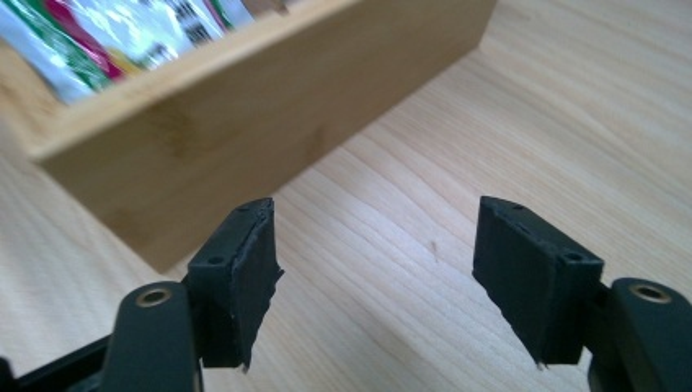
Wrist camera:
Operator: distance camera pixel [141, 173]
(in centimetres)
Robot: 10.3 cm
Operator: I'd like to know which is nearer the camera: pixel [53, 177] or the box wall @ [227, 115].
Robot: Pixel [53, 177]
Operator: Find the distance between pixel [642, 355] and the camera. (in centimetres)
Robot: 5.0 cm
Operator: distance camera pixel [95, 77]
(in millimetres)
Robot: 109 mm
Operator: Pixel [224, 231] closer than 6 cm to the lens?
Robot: Nope
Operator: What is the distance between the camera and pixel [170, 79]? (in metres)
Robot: 0.094 m
